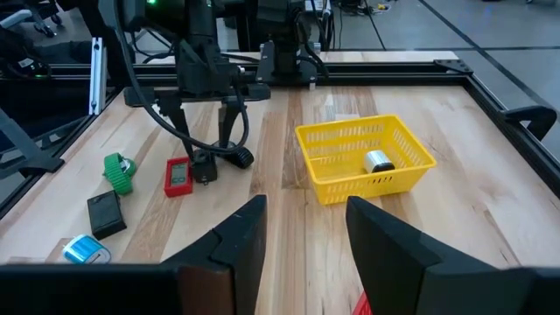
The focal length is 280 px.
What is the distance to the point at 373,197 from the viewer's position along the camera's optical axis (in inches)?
14.81

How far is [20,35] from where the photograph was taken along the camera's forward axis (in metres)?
0.609

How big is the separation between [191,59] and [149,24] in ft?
0.179

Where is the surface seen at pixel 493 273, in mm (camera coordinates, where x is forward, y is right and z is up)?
(41, 32, -17)

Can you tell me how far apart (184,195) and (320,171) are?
195 millimetres

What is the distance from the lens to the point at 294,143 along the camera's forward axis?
0.468 m

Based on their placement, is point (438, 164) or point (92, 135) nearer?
point (438, 164)

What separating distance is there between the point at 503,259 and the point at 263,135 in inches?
14.01

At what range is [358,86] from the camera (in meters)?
0.598

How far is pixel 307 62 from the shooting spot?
0.616 m

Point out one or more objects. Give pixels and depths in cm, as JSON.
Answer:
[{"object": "block", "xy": [206, 169], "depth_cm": 39.3}]

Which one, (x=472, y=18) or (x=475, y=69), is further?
(x=472, y=18)

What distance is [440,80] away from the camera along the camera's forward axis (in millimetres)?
585

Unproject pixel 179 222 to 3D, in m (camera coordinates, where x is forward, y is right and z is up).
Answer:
(0.358, -0.125, -0.081)

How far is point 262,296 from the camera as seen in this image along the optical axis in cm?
28.8

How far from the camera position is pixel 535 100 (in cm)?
214.0

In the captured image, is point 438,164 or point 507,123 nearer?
point 438,164

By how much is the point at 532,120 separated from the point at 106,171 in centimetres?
65.8
